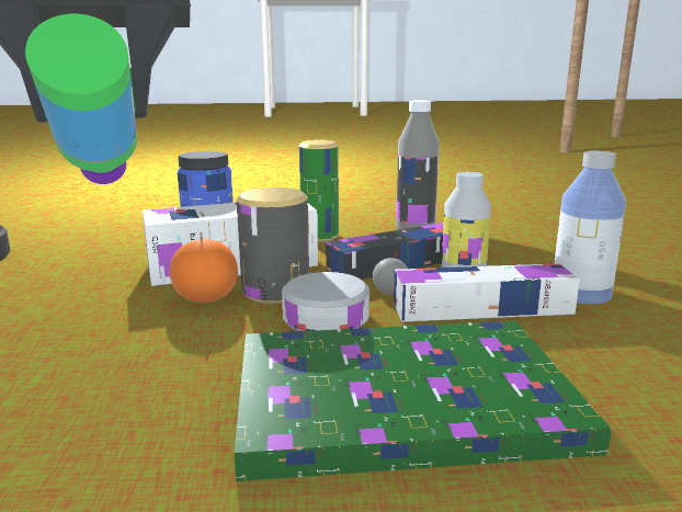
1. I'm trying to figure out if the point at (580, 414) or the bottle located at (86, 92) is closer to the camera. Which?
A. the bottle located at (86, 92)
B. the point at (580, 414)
A
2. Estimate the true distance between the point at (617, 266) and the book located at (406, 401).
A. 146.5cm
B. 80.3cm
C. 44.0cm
C
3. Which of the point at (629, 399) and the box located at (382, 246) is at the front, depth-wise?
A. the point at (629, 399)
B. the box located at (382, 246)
A
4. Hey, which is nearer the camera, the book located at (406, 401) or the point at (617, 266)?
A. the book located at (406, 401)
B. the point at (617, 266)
A
